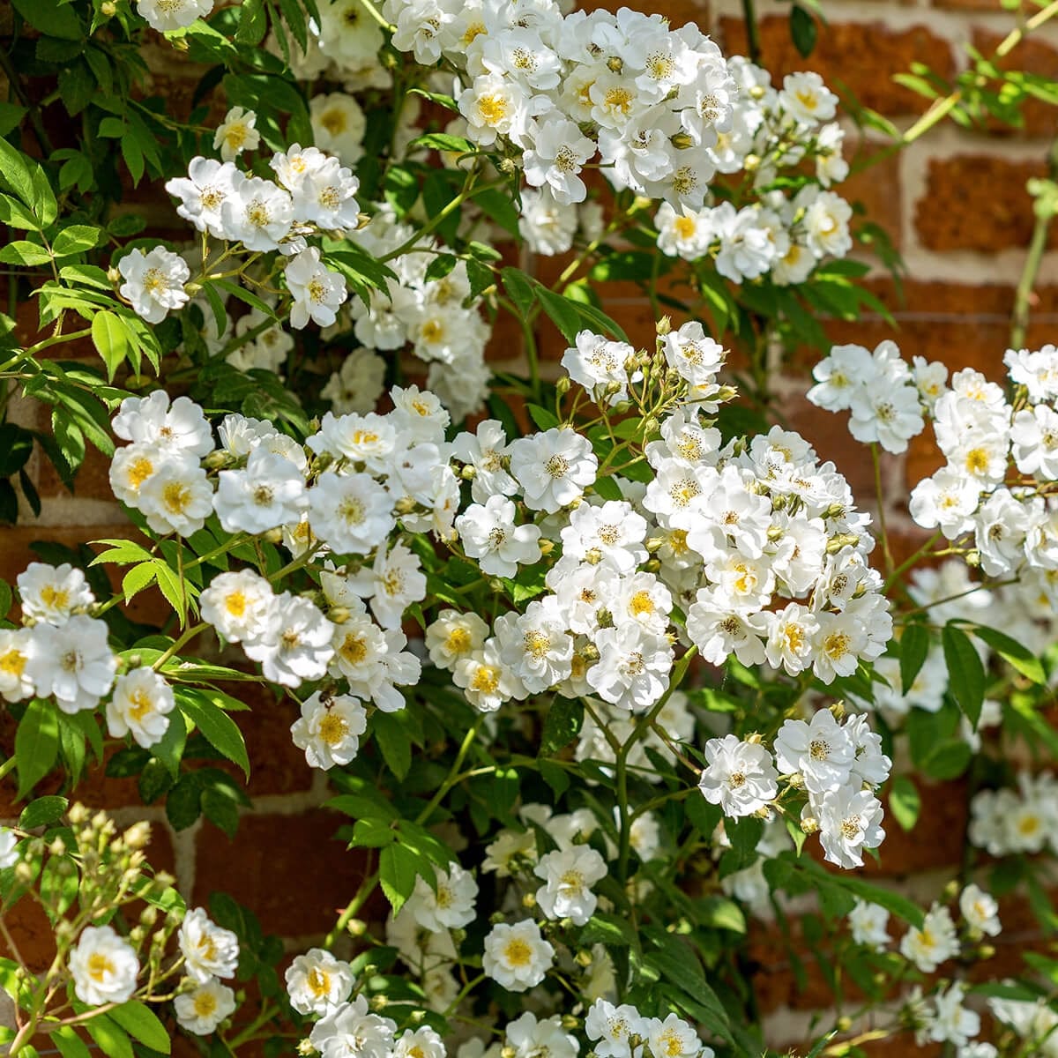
Which is nearer to the camera, would you say: the thorny stem at 882,507 or the white blossom cluster at 307,517?
white blossom cluster
Need to know how much deeper the green leaf at 964,672 is than the white rose flower at 139,707. (in m) Number only.
0.24
In three-dimensional space, how far apart are pixel 493,895 and the white rose flower at 139,707? (in m) Number only.
0.41
For this image, determine the depth of the weathered brick at 851,57. (in m) Number only.
1.62
is pixel 858,642 more distant from the lens than pixel 493,895
Reply YES or NO.
NO
